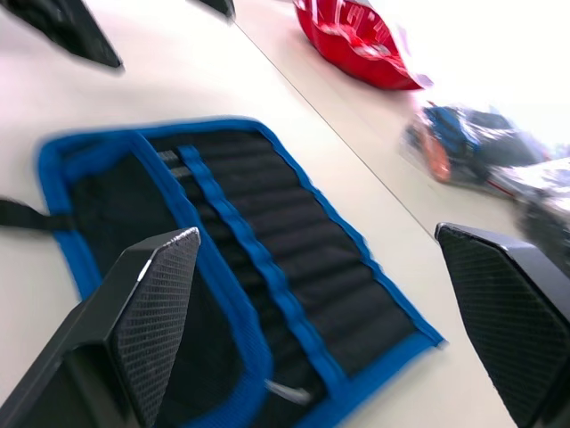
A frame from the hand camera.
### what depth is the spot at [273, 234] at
211mm

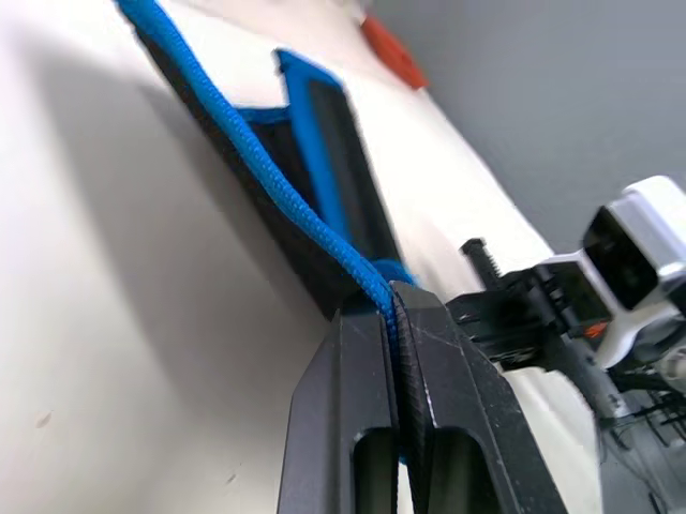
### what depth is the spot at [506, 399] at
63mm

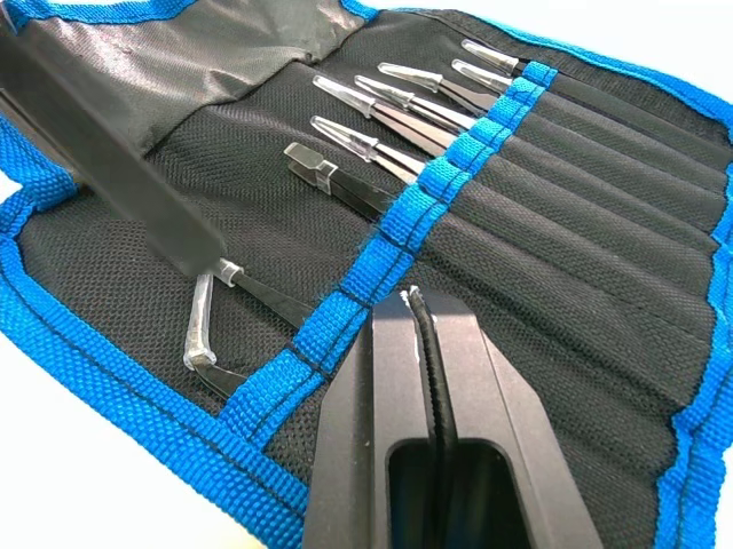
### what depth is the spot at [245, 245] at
118mm

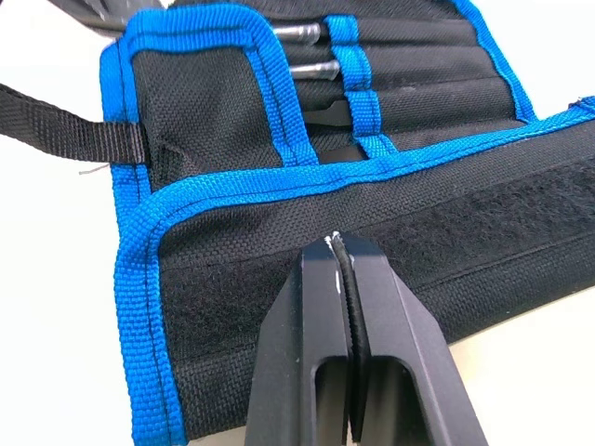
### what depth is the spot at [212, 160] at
112mm

